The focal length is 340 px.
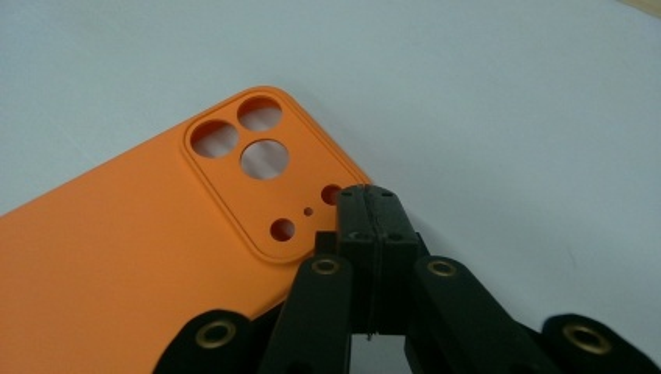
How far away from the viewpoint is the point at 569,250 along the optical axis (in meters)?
0.124

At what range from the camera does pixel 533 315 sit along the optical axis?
0.370 ft

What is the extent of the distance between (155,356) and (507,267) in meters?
0.113

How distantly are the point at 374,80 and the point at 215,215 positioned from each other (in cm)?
10.2

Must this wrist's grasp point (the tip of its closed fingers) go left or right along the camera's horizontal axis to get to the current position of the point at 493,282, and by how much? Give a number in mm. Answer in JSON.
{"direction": "right", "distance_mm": 48}

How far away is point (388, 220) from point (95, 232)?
8.2cm

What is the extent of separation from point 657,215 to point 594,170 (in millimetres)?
26

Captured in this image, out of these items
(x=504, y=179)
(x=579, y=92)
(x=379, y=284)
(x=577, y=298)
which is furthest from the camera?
(x=579, y=92)

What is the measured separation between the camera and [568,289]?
11.7 centimetres

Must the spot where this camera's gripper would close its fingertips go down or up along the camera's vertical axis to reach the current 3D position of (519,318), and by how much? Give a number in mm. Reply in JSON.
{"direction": "down", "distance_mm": 37}

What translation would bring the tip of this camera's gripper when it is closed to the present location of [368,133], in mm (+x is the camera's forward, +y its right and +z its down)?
(34, 8, -30)

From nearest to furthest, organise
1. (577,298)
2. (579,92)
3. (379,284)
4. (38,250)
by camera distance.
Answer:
(379,284), (38,250), (577,298), (579,92)

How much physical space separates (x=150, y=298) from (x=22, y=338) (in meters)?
0.032

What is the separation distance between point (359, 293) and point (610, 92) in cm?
17.1

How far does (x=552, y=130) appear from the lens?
15.0 cm

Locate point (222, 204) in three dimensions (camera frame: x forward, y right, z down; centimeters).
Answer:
(9.6, -3.1, 0.5)

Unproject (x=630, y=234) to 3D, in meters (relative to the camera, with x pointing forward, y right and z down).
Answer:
(0.128, 0.114, 0.018)

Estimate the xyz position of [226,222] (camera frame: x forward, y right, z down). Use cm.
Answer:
(9.7, -3.0, 1.0)

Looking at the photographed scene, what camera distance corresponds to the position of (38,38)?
0.169m

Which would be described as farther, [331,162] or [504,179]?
[504,179]

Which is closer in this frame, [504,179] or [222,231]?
[222,231]

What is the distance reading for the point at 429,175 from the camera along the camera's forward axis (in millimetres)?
137

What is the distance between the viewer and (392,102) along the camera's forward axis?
0.155 m

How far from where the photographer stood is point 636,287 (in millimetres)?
118

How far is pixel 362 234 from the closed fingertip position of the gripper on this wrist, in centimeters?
4.3

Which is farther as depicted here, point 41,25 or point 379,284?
point 41,25

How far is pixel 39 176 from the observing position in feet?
0.435
